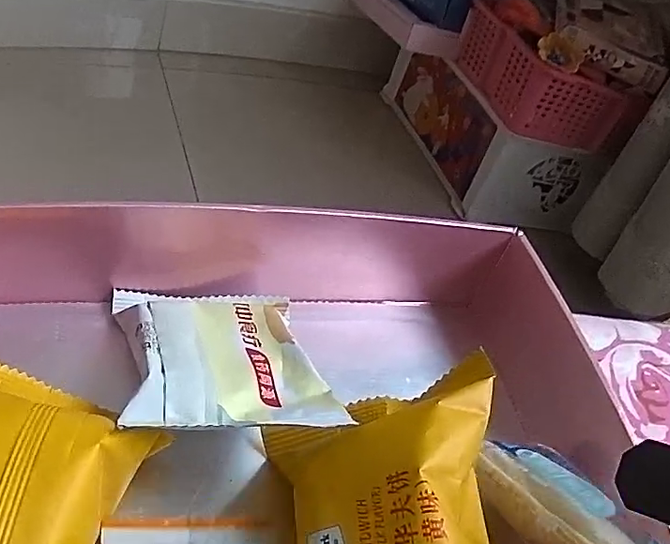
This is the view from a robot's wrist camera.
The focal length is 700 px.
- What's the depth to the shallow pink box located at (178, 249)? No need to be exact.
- From the viewpoint of this photo, the shallow pink box located at (178, 249) is 23 cm away.
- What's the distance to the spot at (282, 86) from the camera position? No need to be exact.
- From the viewpoint of this photo, the spot at (282, 86) is 106 cm away.
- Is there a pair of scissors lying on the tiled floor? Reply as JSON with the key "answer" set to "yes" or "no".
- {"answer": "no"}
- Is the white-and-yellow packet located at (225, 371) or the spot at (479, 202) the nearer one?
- Between the spot at (479, 202) and the white-and-yellow packet located at (225, 371), the nearer to the camera turns out to be the white-and-yellow packet located at (225, 371).
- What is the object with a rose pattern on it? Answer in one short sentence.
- It is a piece of fabric or a similar covering.
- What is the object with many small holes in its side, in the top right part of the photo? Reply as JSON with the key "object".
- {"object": "plastic basket"}
